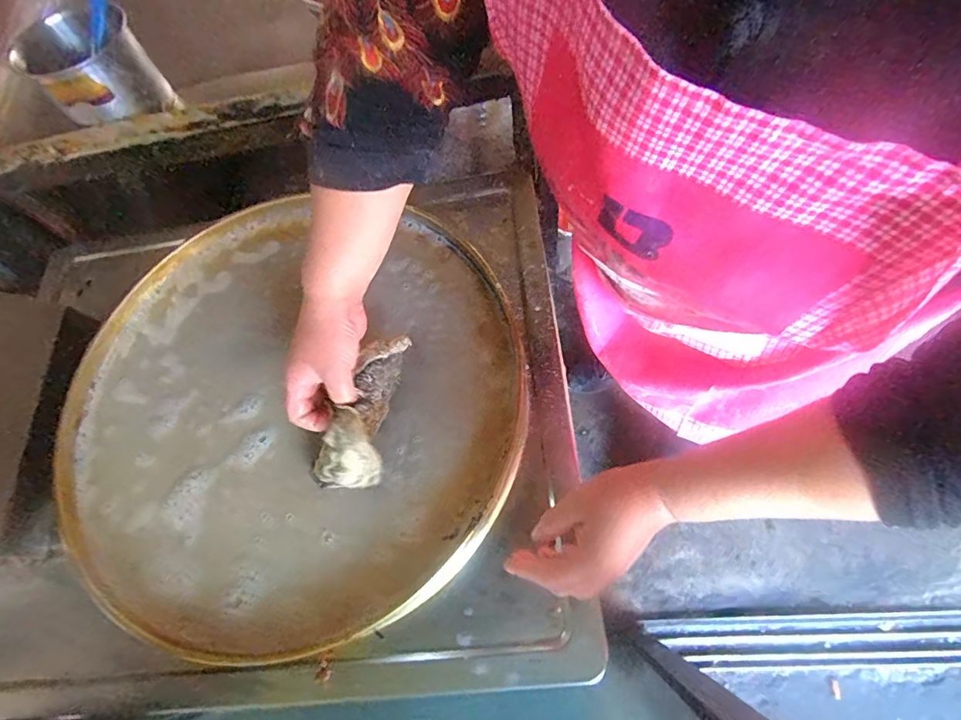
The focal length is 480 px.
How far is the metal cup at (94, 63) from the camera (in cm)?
67.2
